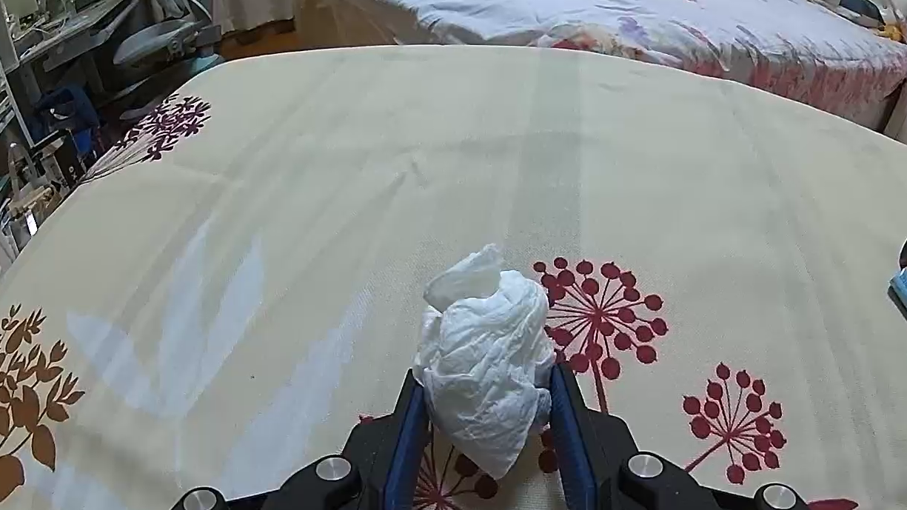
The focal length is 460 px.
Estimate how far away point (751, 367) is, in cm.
14.5
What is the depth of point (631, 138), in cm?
24.3
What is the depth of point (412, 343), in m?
0.150
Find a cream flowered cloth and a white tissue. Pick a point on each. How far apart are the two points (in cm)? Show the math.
Cream flowered cloth: at (212, 311), depth: about 15.5 cm
White tissue: at (483, 358), depth: about 9.7 cm
Gap in the image plane: about 10.7 cm
Depth gap = 15.5 - 9.7 = 5.8 cm
Straight-line distance = sqrt(gap in the image plane^2 + depth gap^2) = sqrt(10.7^2 + 5.8^2) = 12.2 cm
